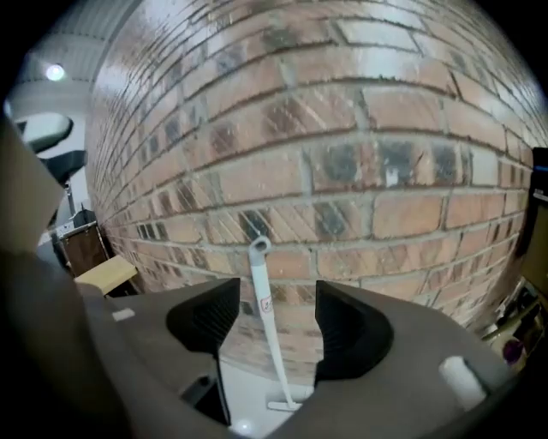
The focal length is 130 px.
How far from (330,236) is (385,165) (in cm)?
10.1

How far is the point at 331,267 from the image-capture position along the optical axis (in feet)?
0.528

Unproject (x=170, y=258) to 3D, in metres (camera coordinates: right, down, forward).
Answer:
(-0.272, 0.105, 0.274)

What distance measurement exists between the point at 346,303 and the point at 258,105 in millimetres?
195

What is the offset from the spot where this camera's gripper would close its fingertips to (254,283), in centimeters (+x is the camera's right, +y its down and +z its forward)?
(-2.5, 4.7, 7.8)

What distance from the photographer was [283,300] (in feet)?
0.664

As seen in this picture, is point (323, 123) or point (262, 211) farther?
point (262, 211)

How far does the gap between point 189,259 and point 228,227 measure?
150 millimetres

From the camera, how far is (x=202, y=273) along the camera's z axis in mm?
246

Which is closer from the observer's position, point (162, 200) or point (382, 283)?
point (382, 283)

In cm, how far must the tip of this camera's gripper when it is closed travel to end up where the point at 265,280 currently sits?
8.8

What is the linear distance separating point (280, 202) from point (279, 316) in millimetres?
225

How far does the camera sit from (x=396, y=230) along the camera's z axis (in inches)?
4.84

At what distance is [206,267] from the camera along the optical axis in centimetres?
23.4

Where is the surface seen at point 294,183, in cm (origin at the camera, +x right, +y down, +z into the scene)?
(2.1, -3.9, 14.2)

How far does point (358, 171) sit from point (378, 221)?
6.2 cm

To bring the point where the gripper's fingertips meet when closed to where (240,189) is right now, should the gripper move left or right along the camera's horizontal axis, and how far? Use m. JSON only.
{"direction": "left", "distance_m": 0.039}

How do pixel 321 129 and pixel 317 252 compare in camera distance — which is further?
pixel 317 252

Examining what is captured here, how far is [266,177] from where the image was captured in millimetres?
148

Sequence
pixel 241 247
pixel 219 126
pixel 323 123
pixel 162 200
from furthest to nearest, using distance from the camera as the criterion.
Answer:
pixel 162 200
pixel 241 247
pixel 219 126
pixel 323 123

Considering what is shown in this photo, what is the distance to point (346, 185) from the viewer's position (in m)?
0.127

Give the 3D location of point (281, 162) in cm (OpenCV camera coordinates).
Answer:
(0.6, -6.2, 13.8)

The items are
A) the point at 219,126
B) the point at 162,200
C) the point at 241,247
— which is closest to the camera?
the point at 219,126

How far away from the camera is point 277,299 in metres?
0.205

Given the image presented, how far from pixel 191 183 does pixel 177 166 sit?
0.149 ft

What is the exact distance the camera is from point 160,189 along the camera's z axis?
8.26 inches

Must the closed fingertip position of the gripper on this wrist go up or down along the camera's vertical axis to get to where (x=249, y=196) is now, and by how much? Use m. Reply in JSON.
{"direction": "up", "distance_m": 0.080}
